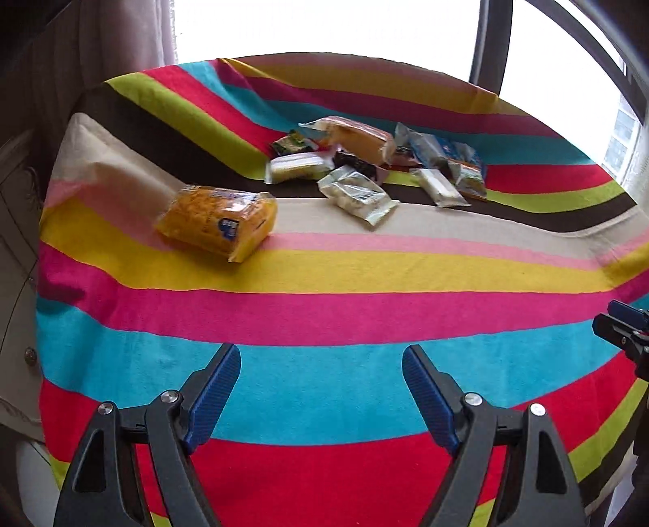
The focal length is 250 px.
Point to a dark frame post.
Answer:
(491, 44)

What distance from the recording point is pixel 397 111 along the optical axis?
0.334 metres

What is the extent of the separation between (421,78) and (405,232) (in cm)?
30.0

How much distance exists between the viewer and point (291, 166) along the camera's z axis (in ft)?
0.917

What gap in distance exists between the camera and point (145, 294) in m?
0.178

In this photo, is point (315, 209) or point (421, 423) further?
point (315, 209)

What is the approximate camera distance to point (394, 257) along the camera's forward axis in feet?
0.697

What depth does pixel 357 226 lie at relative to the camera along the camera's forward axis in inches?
9.29

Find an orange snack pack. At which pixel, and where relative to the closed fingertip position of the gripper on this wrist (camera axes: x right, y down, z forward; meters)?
(216, 221), offset (-0.084, -0.080, 0.055)

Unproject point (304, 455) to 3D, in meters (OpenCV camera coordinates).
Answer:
(-0.010, 0.099, 0.115)

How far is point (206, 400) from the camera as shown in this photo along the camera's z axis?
0.242 ft

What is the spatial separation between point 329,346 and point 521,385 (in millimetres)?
157

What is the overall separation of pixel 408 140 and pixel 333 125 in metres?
0.127

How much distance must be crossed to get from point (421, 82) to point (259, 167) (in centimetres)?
30.4

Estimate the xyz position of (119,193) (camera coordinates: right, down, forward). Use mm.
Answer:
(-183, -76, 162)

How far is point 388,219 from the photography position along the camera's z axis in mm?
246

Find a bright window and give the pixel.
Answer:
[324,28]

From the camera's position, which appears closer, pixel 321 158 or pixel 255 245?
pixel 255 245

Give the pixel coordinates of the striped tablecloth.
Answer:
[324,316]

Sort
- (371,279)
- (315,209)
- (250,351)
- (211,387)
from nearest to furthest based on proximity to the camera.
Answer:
1. (211,387)
2. (250,351)
3. (371,279)
4. (315,209)

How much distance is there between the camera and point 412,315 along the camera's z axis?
6.91 inches
